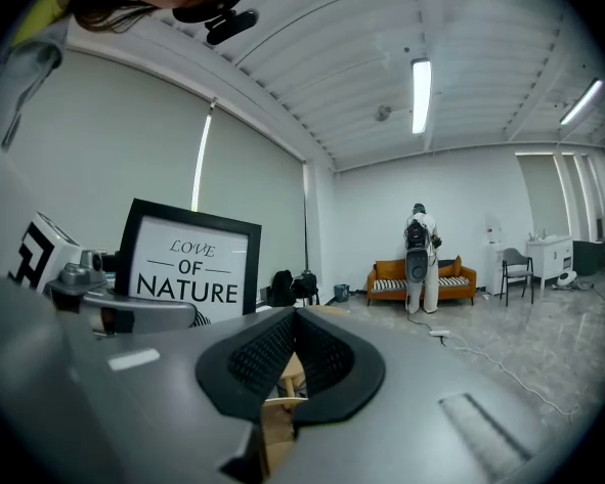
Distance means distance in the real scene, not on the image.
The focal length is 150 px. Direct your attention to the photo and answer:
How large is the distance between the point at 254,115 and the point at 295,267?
207.3 cm

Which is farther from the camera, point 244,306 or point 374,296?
point 374,296

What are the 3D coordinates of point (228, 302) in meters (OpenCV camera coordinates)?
(-0.084, 0.071, 0.162)

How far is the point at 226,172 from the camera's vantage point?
1317mm

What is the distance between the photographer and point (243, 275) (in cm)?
17.5

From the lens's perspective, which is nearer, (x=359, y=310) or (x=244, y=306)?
(x=244, y=306)

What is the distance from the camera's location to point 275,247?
1.908 meters

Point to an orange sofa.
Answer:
[456,279]

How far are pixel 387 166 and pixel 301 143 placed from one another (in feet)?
6.166

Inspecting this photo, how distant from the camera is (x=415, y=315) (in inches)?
71.36

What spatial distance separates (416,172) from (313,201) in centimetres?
213.6

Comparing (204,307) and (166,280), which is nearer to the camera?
(166,280)

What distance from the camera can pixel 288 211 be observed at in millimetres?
2165

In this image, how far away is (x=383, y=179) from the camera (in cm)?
281.1

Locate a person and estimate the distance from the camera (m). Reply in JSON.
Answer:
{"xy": [418, 246], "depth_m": 1.834}

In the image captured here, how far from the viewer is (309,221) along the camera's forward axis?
2548 mm

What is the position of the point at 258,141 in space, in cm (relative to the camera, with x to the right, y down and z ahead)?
(-55.0, -126.0, 167.5)

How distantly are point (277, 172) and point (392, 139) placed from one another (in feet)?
7.294

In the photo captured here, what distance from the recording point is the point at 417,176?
2.460m
